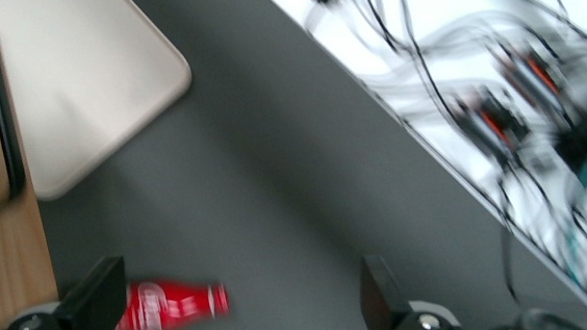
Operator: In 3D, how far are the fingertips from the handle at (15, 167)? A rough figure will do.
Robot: 21 cm
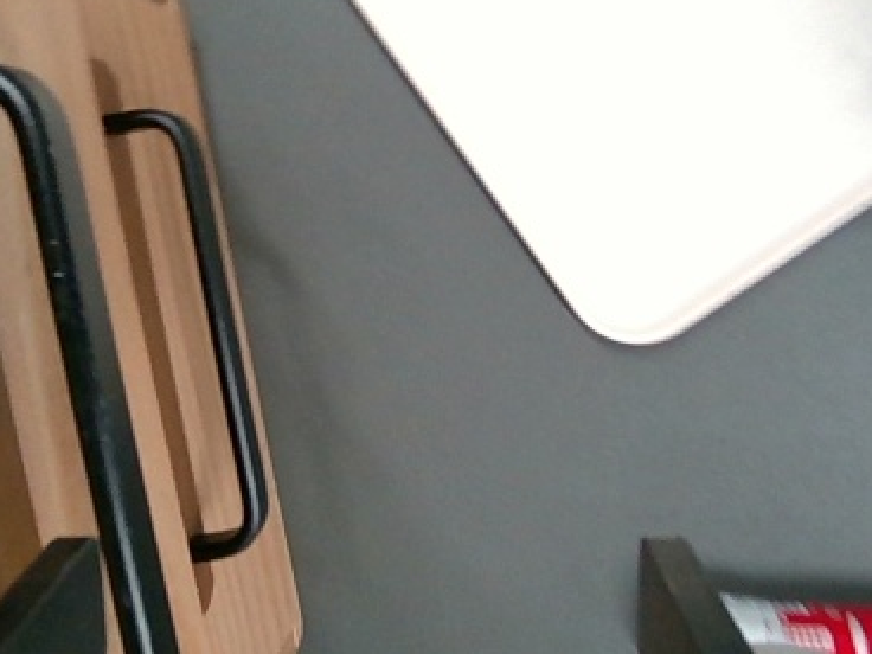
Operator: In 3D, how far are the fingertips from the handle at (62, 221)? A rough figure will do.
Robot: 11 cm
